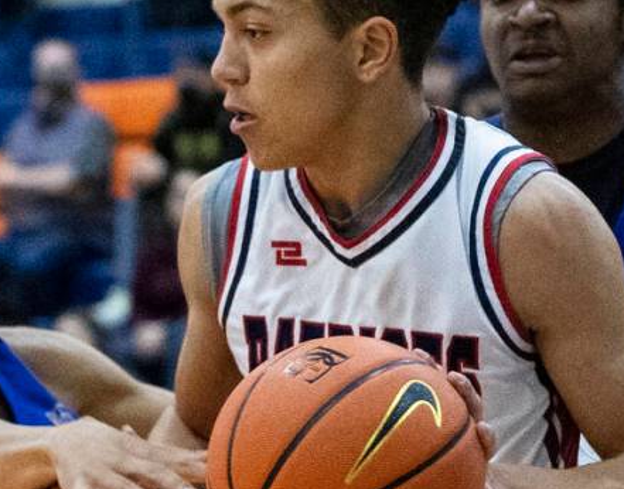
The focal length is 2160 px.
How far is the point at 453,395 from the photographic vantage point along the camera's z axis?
282 centimetres

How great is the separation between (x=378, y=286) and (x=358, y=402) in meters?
0.40

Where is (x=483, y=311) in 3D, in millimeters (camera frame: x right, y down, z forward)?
(245, 96, 3082)

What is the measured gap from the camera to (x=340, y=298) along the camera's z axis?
3.19 meters

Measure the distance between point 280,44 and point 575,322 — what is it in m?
0.59

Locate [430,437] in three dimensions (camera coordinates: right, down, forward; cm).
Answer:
(15, 25, 275)

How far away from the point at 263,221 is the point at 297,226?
0.07 m

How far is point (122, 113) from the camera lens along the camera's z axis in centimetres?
1265

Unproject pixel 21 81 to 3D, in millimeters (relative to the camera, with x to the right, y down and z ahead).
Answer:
(-1811, -1020, 13538)

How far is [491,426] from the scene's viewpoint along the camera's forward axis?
10.3 ft

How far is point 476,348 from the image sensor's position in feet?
10.2

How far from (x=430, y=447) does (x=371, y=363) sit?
0.51 ft

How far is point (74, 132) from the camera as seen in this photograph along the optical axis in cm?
1075

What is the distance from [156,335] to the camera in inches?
357

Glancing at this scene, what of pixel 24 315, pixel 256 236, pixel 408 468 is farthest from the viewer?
pixel 24 315

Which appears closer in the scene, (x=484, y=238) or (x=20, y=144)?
(x=484, y=238)

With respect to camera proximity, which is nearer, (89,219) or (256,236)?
(256,236)

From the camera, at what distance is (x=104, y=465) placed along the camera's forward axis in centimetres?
298

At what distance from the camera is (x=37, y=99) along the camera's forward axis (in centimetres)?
1104

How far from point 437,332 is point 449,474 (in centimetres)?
40

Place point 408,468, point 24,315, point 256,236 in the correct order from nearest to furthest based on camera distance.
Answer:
point 408,468, point 256,236, point 24,315

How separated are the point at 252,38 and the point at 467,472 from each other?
768 millimetres

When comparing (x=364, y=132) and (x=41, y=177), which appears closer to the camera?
(x=364, y=132)
